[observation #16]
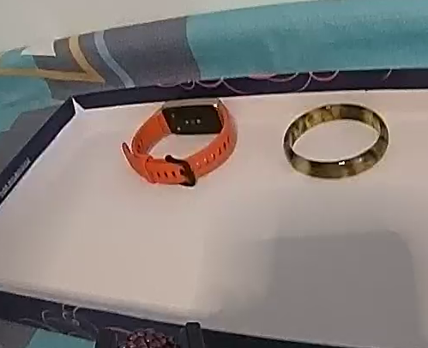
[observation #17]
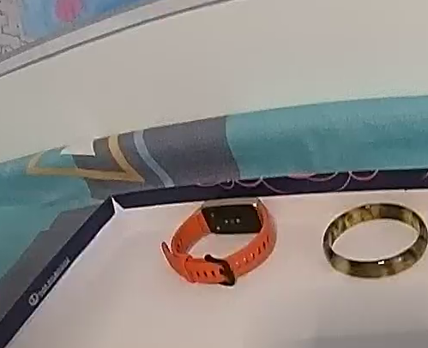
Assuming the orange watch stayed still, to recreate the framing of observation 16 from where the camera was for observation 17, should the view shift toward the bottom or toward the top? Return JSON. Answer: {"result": "toward the bottom"}
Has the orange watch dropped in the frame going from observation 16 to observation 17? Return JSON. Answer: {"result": "yes"}
